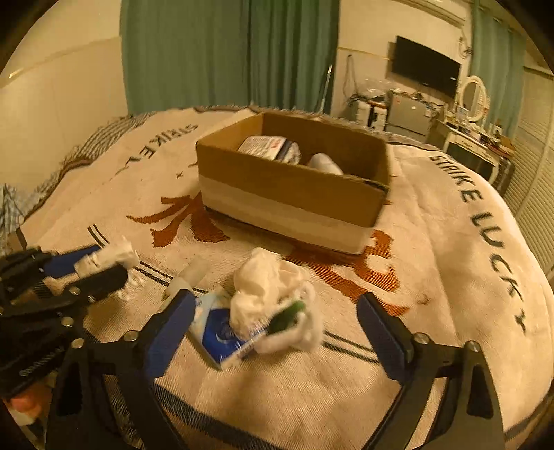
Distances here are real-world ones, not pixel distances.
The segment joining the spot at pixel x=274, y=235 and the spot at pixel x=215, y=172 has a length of 10.6 cm.
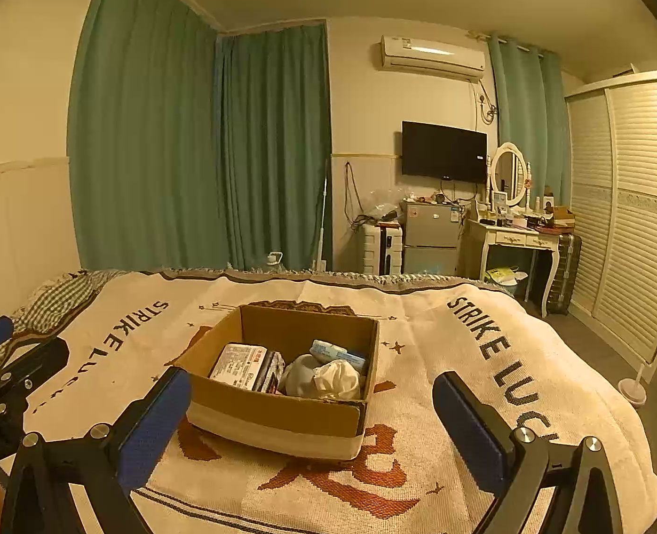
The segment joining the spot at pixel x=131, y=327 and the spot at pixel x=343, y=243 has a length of 196.7 cm.
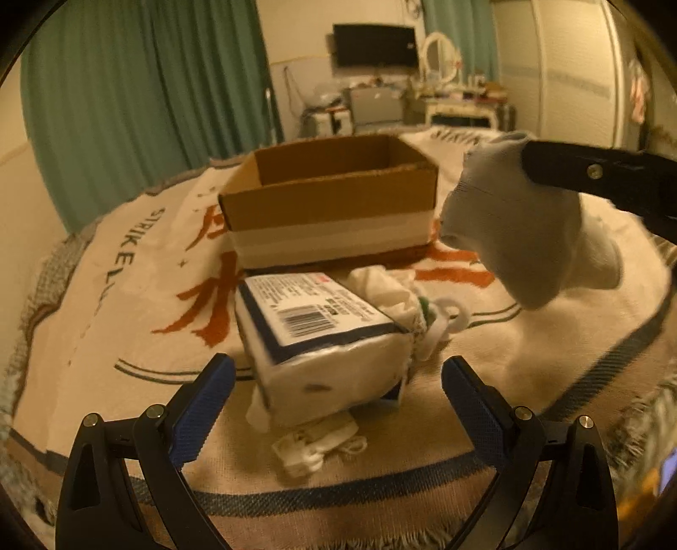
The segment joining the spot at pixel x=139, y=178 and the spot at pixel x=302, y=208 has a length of 163.9 cm.
